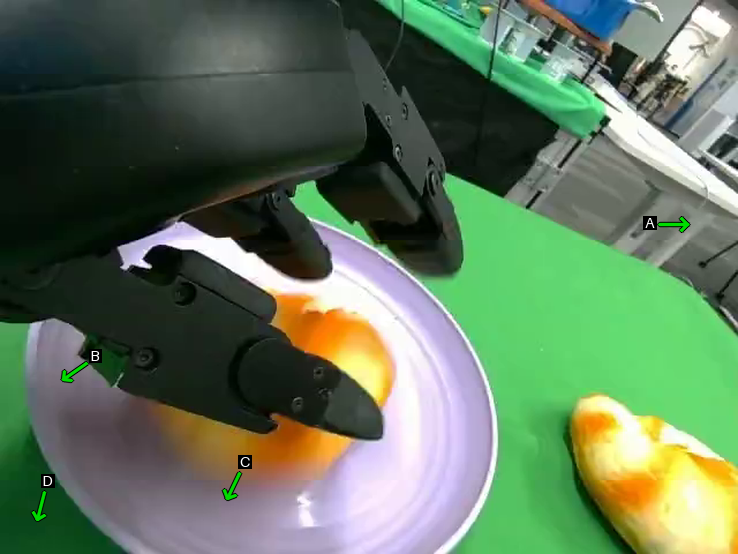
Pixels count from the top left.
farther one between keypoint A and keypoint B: keypoint A
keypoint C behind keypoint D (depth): 2.6 cm
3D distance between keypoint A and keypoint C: 267.7 cm
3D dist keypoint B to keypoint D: 4.2 cm
